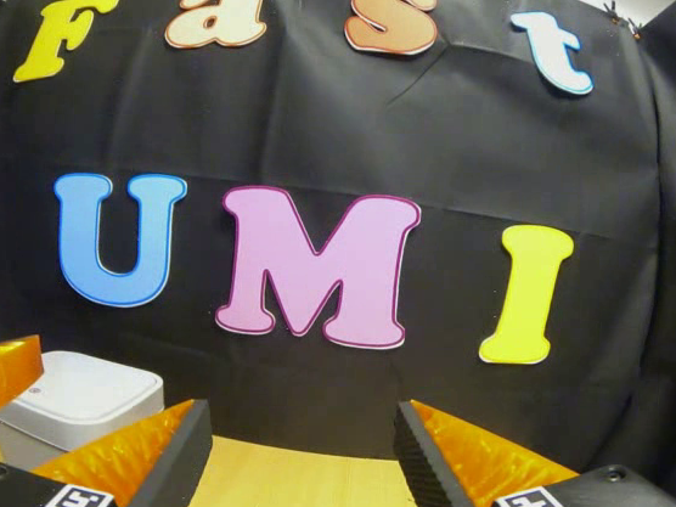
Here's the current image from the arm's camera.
In this photo, does the point at [93, 431] lie less than 7.5 inches from the point the shot was taken from?
no
From where this photo was taken, how far away is the point at [531, 29]?
29.3 inches
I'd like the distance from the camera to the point at [324, 116].
28.2 inches
Straight-line distance, the point at [93, 431] to the point at [249, 73]?
30.3 inches
Please report the distance between the lens and the point at [72, 41].
26.0 inches
The point at [332, 230] is how far from the camera?
27.9 inches
What distance separates the point at [249, 73] from the camera?
28.4 inches
